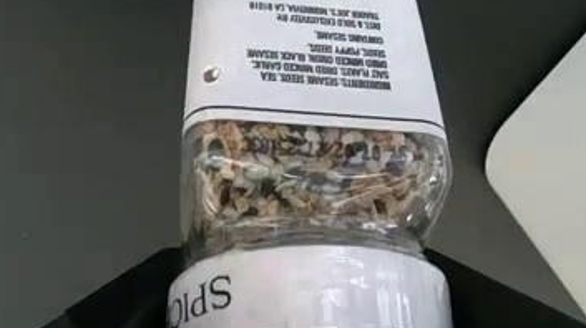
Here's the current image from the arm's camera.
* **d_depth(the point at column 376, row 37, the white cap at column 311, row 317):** 2.4 centimetres
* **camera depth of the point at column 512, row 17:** 18.5 centimetres
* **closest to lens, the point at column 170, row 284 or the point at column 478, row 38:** the point at column 170, row 284
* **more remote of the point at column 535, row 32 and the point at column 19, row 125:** the point at column 535, row 32
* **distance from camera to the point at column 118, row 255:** 19.5 centimetres
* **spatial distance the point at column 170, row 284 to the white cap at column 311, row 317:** 2.6 centimetres
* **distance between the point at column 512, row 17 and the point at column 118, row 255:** 16.0 centimetres
